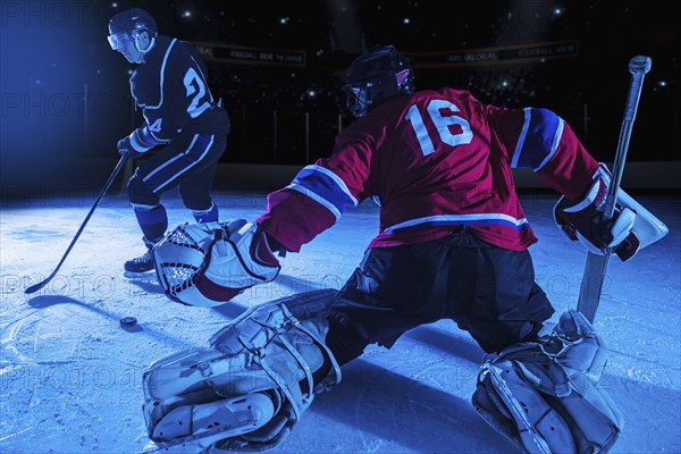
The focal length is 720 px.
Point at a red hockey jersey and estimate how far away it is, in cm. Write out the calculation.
Pixel: (434, 170)
Endpoints: (270, 198), (583, 150)
Size in the image = √((583 - 270)² + (198 - 150)²) = 317 px
Actual size ≈ 103.2 cm
Distance from the camera = focal length × actual size / size in the image = 720 × 103.2 / 317 = 234.4 cm
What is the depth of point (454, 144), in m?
2.314
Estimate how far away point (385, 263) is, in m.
2.336
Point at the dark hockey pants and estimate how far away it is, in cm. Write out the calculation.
Pixel: (438, 295)
Endpoints: (331, 307), (538, 286)
Size in the image = √((538 - 331)² + (307 - 286)²) = 208 px
Actual size ≈ 66.8 cm
Distance from the camera = focal length × actual size / size in the image = 720 × 66.8 / 208 = 231.2 cm
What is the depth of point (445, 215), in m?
2.281
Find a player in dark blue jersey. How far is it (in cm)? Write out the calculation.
Pixel: (168, 126)
Endpoints: (148, 13), (152, 267)
Size in the image = √((152 - 148)² + (267 - 13)²) = 254 px
Actual size ≈ 150.2 cm
Distance from the camera = focal length × actual size / size in the image = 720 × 150.2 / 254 = 425.8 cm
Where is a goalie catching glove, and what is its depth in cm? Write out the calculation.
Pixel: (213, 261)
Endpoints: (156, 269), (272, 254)
Size in the image = √((272 - 156)² + (269 - 254)²) = 117 px
Actual size ≈ 35.1 cm
Distance from the camera = focal length × actual size / size in the image = 720 × 35.1 / 117 = 216.0 cm
